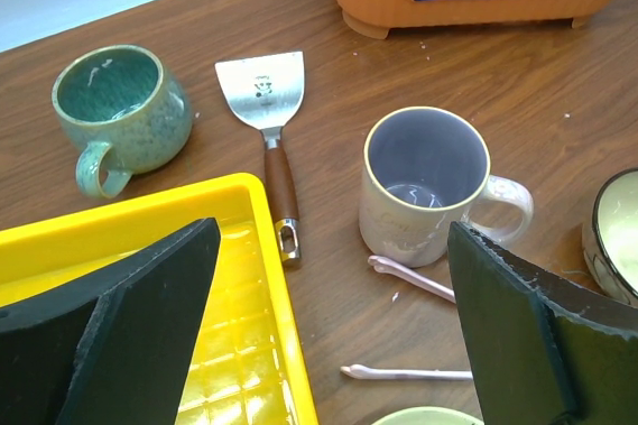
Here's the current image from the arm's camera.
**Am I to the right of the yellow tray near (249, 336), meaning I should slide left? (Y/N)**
Y

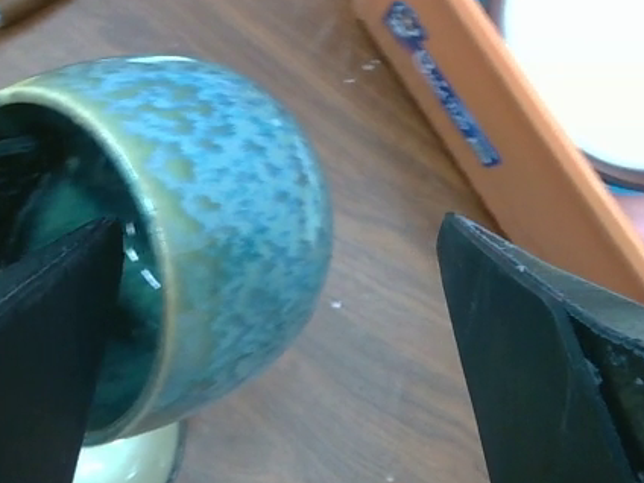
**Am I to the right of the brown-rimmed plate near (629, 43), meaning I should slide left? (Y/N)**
N

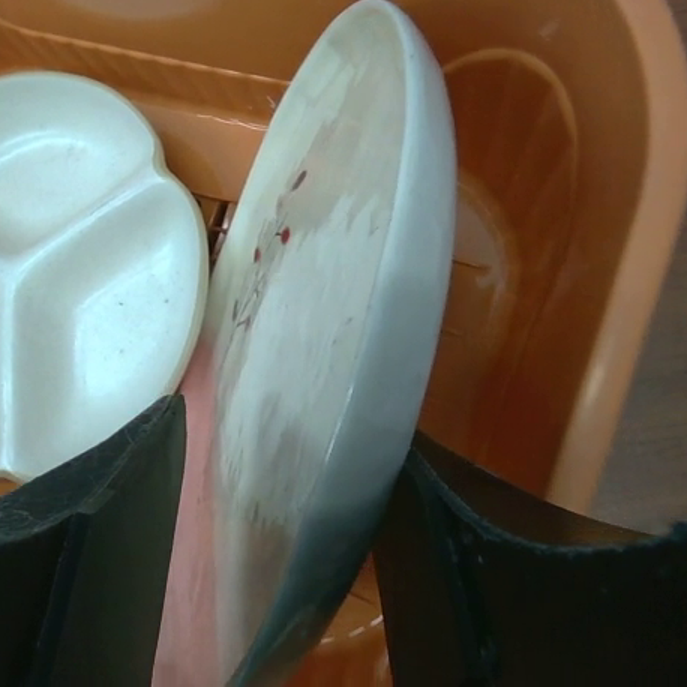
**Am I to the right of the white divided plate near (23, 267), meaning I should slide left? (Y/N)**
Y

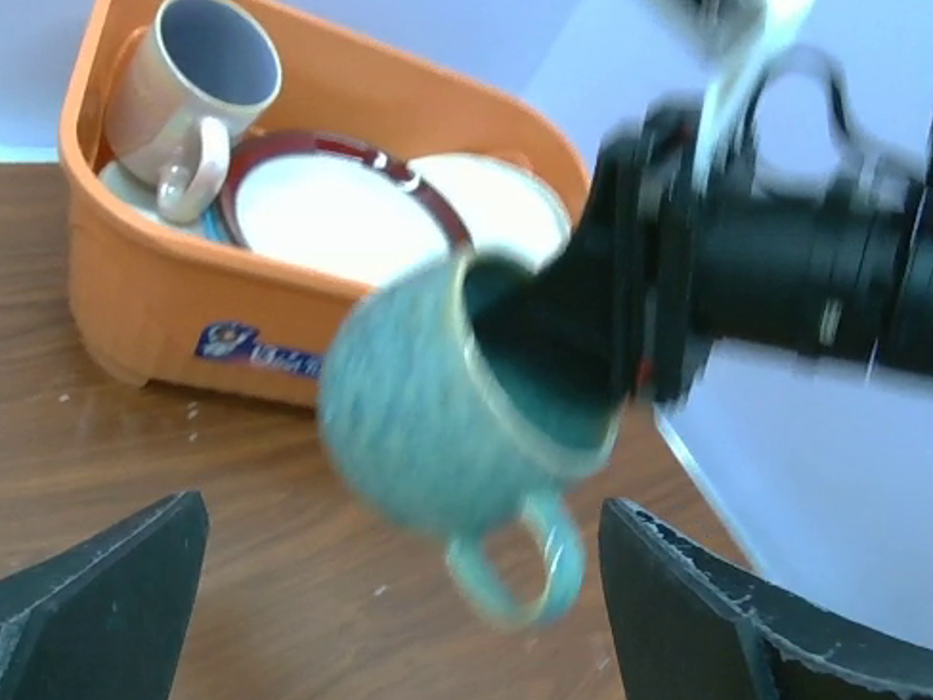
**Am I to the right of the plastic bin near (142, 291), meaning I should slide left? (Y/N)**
Y

